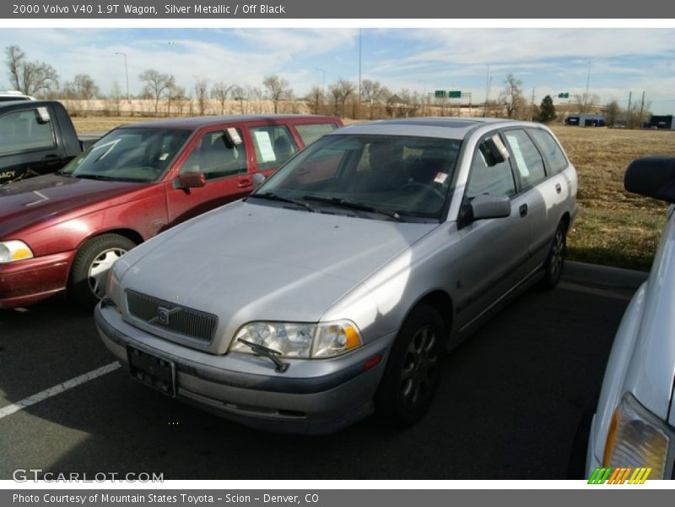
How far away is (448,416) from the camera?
3.18 meters

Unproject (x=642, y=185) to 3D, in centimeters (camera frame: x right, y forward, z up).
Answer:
(144, 264, 32)

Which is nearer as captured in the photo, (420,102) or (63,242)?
(63,242)

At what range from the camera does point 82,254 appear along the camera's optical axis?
14.5 feet

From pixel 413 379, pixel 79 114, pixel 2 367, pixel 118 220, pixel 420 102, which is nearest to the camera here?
pixel 413 379

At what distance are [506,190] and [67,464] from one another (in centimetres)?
325

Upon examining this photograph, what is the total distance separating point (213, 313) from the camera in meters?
2.58

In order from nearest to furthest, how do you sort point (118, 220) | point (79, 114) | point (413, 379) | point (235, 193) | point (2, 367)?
point (413, 379) < point (2, 367) < point (118, 220) < point (235, 193) < point (79, 114)

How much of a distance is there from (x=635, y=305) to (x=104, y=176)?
15.0ft

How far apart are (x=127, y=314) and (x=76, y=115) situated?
189 feet

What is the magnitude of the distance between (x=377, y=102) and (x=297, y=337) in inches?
2700

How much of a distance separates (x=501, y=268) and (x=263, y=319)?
2.02 meters

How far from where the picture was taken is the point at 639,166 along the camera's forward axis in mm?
2670

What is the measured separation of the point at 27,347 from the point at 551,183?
4.38 metres

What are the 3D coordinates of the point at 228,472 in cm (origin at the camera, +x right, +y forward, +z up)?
(-53, 268, -105)

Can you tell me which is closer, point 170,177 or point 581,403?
point 581,403

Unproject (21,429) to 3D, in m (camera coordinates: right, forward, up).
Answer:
(-1.71, 3.02, -0.95)

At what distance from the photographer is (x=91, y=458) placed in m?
2.76

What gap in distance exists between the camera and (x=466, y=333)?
3578 mm

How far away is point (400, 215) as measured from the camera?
3.39m

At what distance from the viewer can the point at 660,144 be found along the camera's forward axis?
89.8 feet

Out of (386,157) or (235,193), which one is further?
(235,193)

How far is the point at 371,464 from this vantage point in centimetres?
274
